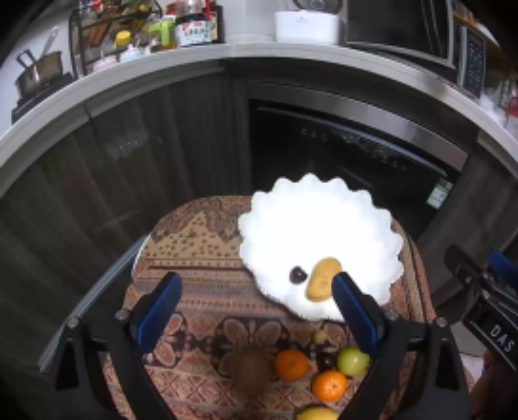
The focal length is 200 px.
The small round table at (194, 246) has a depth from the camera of 36.8 cm.
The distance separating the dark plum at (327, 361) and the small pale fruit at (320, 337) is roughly 4.1 cm.
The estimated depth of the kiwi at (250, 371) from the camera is 18.4 cm.
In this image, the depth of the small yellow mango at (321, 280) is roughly 27.4 cm.
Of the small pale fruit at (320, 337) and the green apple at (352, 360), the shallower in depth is the green apple.
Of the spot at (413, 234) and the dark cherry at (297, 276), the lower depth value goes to the dark cherry at (297, 276).
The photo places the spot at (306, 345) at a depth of 24.3 cm.
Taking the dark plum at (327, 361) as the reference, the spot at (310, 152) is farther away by 29.6 cm.
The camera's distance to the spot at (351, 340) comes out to 24.1 cm.
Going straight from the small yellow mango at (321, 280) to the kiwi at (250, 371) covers 16.3 cm.
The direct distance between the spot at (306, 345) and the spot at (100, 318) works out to 51.5 cm.
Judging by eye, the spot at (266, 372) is 19.1 cm from the camera.
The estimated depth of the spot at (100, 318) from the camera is 36.1 cm.
